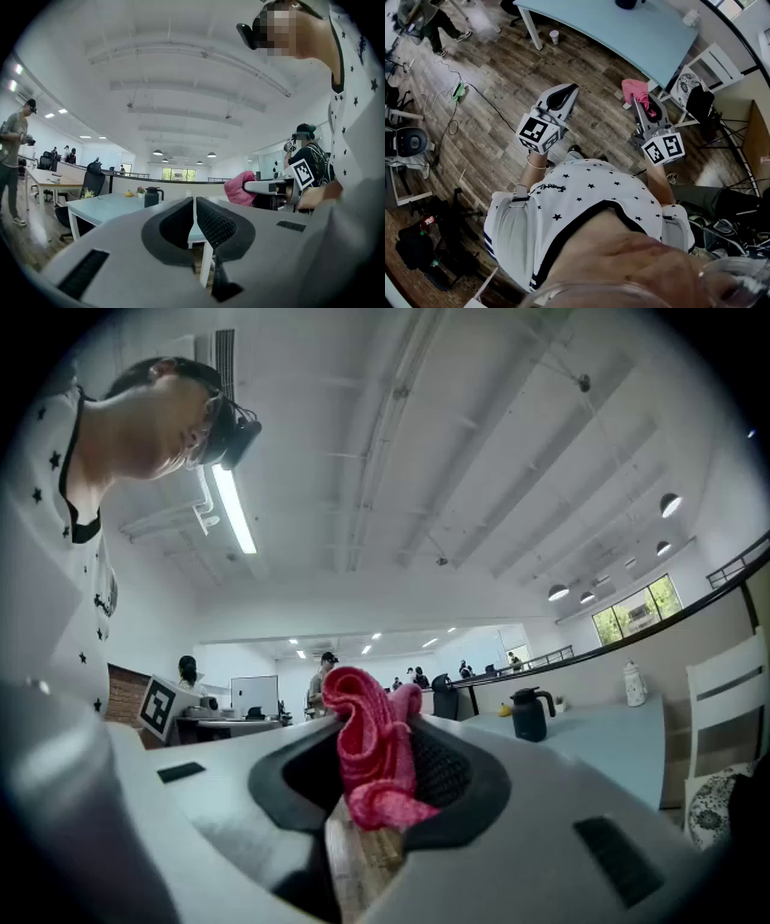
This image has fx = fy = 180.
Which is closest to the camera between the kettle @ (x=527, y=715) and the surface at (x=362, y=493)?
I'd say the kettle @ (x=527, y=715).
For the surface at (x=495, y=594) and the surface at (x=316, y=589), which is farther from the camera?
Farther: the surface at (x=495, y=594)
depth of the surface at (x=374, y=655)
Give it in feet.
The surface at (x=374, y=655) sits about 17.6 feet away.
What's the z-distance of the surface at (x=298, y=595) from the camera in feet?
The surface at (x=298, y=595) sits about 9.9 feet away.
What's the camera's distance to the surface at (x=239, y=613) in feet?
Estimated at 8.6 feet.
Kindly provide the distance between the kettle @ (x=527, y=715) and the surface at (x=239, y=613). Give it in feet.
Estimated: 12.2 feet.
